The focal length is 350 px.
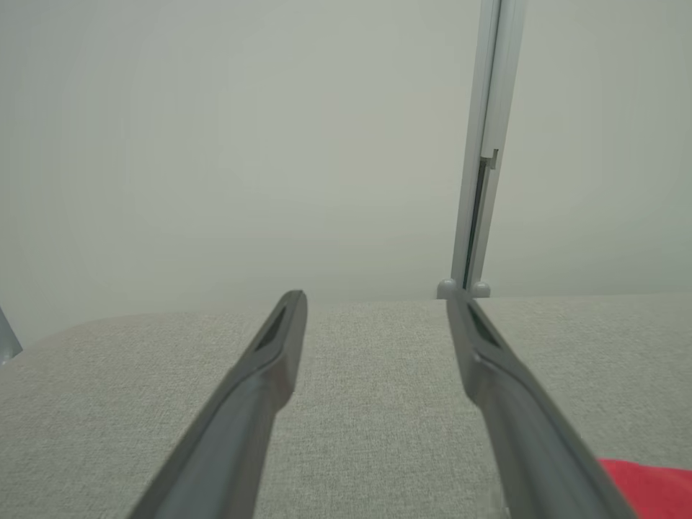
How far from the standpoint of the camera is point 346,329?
14.32 inches

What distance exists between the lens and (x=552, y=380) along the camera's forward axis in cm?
26.4

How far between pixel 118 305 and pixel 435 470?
78.3 cm

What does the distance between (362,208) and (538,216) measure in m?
0.34

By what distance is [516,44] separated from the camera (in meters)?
0.55

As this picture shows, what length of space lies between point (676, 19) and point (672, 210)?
34.1cm

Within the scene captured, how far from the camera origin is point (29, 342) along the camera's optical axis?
0.83 m

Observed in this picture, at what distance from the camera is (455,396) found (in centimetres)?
25.8

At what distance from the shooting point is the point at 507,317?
0.37 metres

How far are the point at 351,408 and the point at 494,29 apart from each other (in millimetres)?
608

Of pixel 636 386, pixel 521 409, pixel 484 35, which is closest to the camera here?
pixel 521 409

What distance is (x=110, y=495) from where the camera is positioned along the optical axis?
21.1 cm

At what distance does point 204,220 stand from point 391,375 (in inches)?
21.21

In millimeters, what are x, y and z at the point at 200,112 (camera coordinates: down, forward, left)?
(-244, 623, 240)

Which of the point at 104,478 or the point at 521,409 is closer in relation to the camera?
the point at 521,409

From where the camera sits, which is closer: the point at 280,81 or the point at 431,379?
the point at 431,379

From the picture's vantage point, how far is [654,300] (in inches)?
15.51

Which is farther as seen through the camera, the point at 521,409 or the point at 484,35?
the point at 484,35

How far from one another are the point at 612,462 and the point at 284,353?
237 millimetres

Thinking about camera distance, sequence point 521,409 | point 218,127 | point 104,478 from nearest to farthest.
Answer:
point 521,409 → point 104,478 → point 218,127

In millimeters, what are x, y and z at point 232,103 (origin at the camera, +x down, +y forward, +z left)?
(-258, 615, 185)

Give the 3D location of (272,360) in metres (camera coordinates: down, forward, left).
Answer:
(0.021, 0.076, 0.015)

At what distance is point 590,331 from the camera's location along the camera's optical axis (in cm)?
32.8
